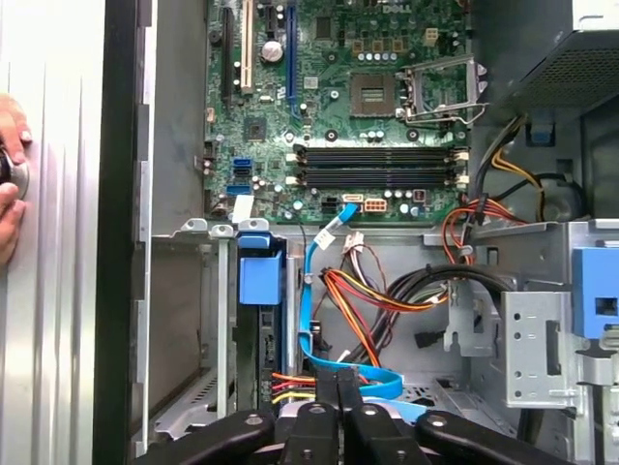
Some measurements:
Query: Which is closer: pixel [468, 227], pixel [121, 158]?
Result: Pixel [121, 158].
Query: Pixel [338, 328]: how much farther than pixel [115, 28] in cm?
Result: 16 cm.
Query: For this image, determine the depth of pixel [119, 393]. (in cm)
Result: 20 cm.
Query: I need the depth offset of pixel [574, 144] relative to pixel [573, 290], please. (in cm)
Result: 16 cm.
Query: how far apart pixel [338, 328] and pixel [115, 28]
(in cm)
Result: 29 cm.
